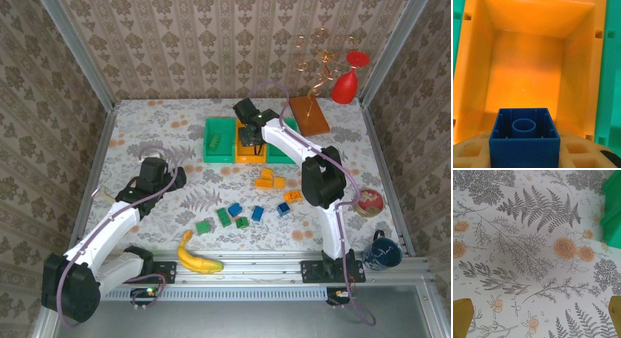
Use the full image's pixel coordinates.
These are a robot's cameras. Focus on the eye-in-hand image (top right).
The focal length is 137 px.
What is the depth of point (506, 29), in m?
0.182
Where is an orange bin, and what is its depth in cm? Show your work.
Location: (472, 70)
Opposite edges: (454, 73), (599, 73)
Size in the image = 599 - 454 = 145 px
Real size ≈ 12.0 cm
Depth = focal length · real size / size in the image = 137 · 12.0 / 145 = 11.3 cm
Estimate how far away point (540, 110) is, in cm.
9.0
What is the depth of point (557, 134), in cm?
6.6
